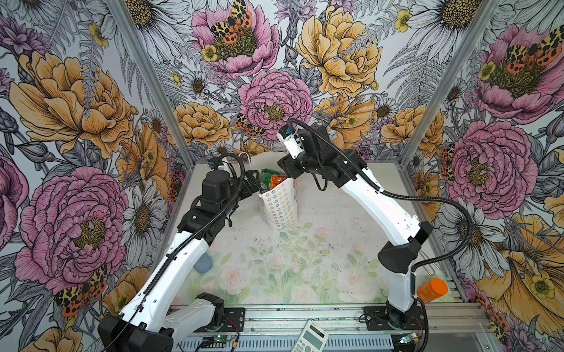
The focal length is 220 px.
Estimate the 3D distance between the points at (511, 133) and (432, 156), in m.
0.36
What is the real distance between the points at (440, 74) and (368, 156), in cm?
49.1
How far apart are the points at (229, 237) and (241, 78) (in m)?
0.67
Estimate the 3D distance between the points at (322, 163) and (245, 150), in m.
0.77
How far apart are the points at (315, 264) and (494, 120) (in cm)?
79.0
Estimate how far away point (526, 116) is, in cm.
63.3
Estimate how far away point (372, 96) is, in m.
0.99
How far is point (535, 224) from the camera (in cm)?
61.5
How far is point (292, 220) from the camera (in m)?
0.94
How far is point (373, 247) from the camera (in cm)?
92.6
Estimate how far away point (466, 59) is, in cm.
83.2
